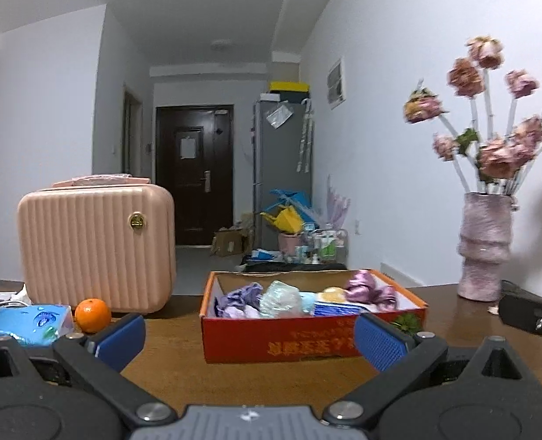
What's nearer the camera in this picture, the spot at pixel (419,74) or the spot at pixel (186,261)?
the spot at pixel (419,74)

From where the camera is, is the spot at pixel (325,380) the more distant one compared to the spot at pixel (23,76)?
no

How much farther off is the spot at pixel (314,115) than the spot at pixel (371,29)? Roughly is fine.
1.4 metres

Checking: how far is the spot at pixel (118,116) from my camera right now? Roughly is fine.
3.1 metres

